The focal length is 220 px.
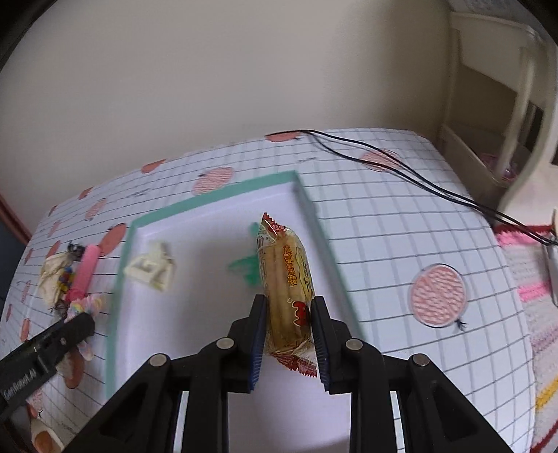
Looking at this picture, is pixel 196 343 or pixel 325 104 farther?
pixel 325 104

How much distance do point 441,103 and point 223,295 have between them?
21.44 inches

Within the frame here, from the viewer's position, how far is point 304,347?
10.4cm

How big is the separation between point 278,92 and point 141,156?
35.2 cm

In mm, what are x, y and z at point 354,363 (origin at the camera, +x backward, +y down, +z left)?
(-65, 48, -27)

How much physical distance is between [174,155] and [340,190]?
0.388 m

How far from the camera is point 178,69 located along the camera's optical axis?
327mm

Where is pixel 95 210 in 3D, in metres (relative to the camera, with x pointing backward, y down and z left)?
(-0.383, -0.047, 0.419)

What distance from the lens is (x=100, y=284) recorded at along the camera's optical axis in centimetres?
23.9

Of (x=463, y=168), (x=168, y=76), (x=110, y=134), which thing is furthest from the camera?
(x=110, y=134)

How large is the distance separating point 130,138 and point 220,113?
239mm

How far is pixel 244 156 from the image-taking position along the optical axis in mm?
365

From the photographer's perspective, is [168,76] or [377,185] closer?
[377,185]

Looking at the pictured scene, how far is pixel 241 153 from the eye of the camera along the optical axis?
37.5 centimetres

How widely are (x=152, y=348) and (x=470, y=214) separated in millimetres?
402

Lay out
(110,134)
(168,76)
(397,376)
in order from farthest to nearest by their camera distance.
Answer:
1. (110,134)
2. (168,76)
3. (397,376)

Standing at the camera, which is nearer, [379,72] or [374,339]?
[374,339]

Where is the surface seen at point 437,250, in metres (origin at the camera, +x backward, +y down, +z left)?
(-0.192, 0.022, -0.167)

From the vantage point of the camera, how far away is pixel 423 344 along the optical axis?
5.45 inches

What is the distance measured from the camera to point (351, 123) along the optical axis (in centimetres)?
41.2

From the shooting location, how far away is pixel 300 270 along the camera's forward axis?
0.405 feet

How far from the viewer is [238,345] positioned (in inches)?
2.96

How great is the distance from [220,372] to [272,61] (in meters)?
0.442
